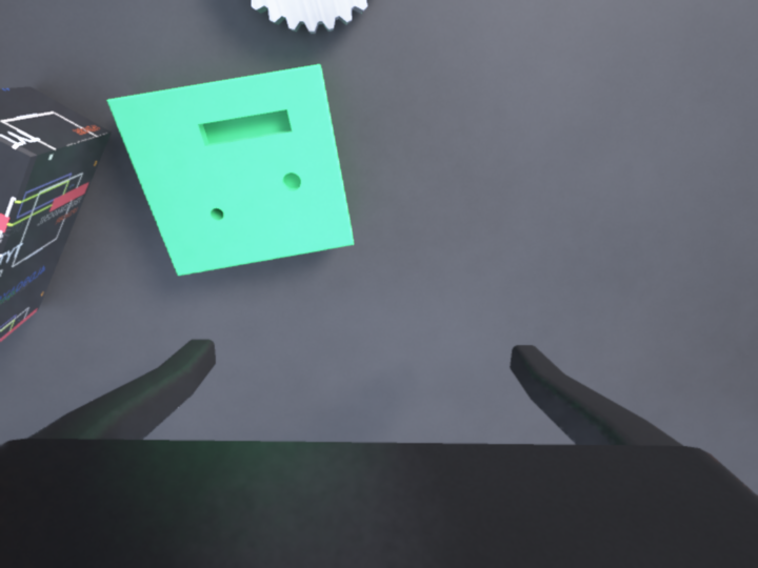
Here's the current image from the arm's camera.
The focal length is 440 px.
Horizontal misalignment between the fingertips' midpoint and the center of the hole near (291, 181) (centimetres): 5.7
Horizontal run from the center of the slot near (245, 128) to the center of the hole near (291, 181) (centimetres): 2.0
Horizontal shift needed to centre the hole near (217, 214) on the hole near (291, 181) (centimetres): 2.7
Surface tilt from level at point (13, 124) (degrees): 90
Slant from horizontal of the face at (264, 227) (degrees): 0
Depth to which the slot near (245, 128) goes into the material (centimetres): 0.5
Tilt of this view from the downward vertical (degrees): 27
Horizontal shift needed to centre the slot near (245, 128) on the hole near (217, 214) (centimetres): 2.9
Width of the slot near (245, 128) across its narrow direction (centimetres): 0.6
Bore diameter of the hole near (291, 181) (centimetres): 0.6
